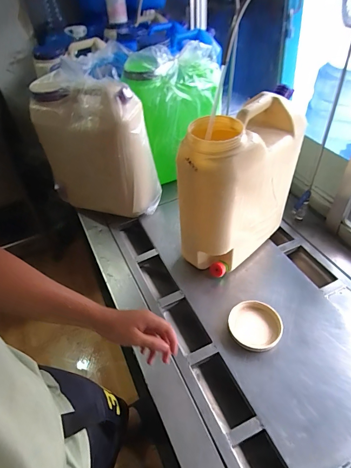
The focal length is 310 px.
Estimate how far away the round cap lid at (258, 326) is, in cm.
75.9
